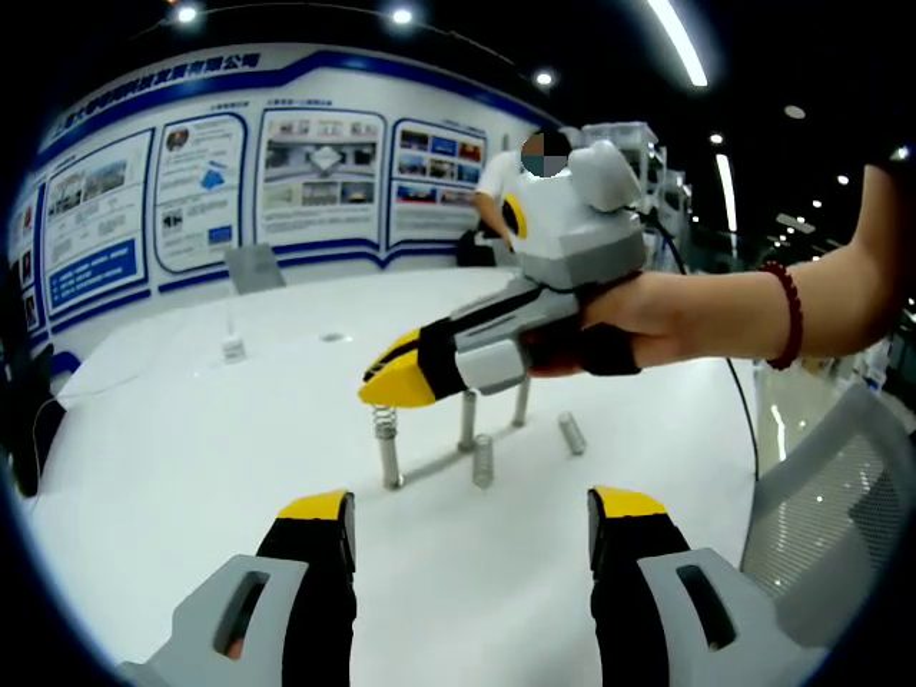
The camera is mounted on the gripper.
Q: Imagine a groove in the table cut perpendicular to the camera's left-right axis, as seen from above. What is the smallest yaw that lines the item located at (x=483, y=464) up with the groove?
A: 1°.
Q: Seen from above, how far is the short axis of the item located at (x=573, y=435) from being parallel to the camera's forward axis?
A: 88°.
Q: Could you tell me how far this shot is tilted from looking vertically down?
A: 68°.
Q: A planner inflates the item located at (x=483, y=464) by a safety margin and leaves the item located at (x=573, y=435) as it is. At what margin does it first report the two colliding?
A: 2.9 inches.
